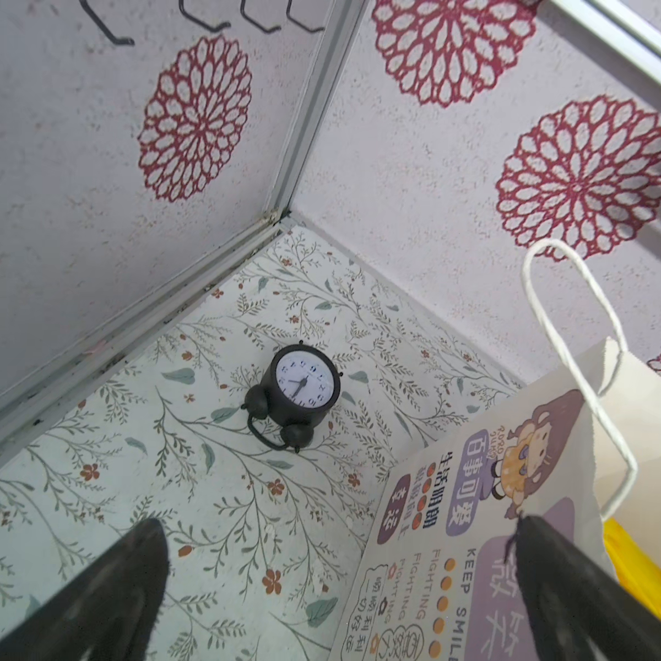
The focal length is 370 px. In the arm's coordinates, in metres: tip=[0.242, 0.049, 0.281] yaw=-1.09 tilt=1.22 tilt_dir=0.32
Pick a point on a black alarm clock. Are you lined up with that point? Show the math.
Black alarm clock: pixel (294, 395)
Spot straight below the gripper: (196, 634)
Offset right in the picture ≈ 0.051 m
Offset up in the picture ≈ 0.193 m
Picture right, in the arm's axes = (cos(yaw), sin(yaw)) = (cos(-1.09), sin(-1.09)) = (0.462, -0.887)
Picture up, in the arm's axes = (-sin(yaw), cos(yaw)) = (0.887, 0.462)
Move = offset right × picture right + offset up × picture up = 0.051 × (0.462, -0.887) + 0.193 × (0.887, 0.462) = (0.195, 0.044) m
Target = tip + move = (0.242, 0.049) + (0.195, 0.044) = (0.437, 0.093) m
Length of the move = √(0.195² + 0.044²) = 0.200 m
Lined up (within 0.02 m)? 0.200 ≥ 0.02, so no
